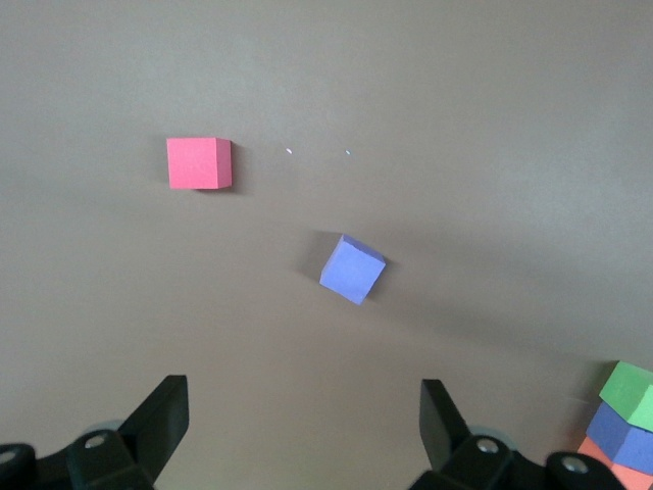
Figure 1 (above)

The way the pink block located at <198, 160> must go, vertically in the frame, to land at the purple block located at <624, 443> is down.
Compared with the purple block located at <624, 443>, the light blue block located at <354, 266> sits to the left in the photo.
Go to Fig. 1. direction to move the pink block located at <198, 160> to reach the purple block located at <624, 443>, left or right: right
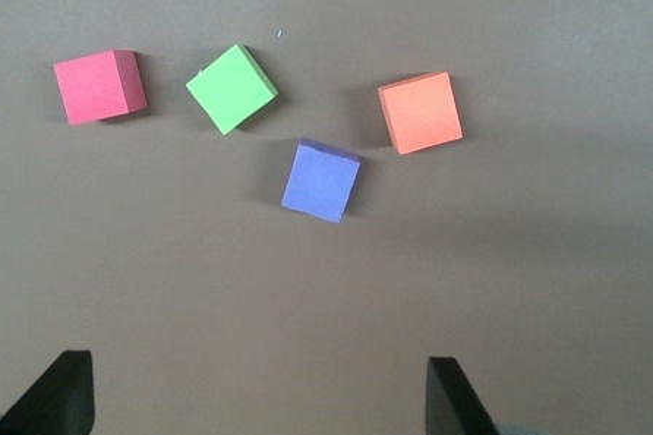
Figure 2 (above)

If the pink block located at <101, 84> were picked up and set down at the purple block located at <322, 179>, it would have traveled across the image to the right.
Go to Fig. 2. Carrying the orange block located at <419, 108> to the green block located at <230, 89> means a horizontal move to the left in the frame.
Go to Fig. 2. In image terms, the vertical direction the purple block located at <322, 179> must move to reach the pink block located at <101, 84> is up.
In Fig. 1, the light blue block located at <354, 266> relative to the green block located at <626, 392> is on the left.
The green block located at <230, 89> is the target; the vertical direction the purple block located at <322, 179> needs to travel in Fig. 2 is up.
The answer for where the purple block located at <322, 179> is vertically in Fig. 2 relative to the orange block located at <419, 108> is down.
